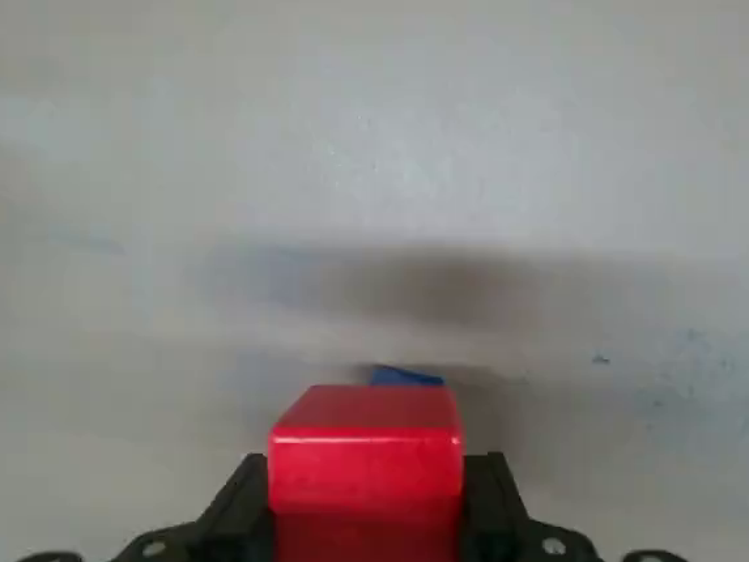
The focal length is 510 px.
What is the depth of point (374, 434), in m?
0.119
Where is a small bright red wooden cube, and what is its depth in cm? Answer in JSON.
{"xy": [365, 463], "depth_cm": 11.9}
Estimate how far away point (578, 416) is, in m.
0.224
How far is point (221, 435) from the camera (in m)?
0.237
